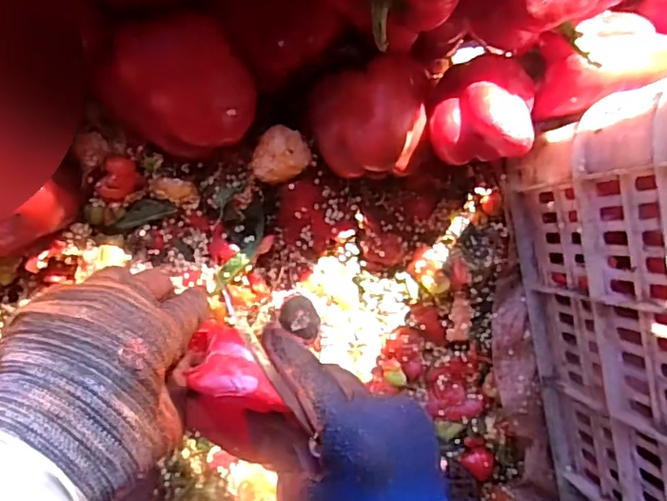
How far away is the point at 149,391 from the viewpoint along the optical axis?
24.3 cm

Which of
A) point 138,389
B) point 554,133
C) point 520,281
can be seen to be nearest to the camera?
point 138,389

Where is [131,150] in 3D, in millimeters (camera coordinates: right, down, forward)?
(-150, -75, 415)

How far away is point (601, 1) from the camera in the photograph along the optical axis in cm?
34.8

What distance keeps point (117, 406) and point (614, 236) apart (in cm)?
31.9

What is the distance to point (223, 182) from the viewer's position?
41.6cm

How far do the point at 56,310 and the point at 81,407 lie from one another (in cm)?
4.5

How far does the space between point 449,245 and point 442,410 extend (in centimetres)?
14.0

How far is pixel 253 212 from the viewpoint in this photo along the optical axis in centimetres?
42.9

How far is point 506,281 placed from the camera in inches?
18.87

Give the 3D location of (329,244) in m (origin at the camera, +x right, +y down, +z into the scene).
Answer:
(-0.003, -0.005, 0.451)

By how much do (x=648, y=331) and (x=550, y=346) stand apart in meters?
0.136

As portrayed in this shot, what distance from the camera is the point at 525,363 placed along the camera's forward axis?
477mm

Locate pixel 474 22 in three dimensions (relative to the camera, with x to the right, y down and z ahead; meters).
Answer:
(0.095, -0.154, 0.377)

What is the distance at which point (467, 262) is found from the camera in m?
0.471

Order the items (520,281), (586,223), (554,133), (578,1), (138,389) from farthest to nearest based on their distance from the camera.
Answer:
(520,281) > (554,133) > (586,223) > (578,1) > (138,389)

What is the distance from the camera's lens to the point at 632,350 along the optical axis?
1.215 ft

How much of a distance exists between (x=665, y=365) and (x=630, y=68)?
21.2 centimetres

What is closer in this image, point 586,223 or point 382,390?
point 586,223

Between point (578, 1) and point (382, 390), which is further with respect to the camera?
point (382, 390)

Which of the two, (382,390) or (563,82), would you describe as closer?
(563,82)

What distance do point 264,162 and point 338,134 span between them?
0.060m

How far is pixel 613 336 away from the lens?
37.9 centimetres
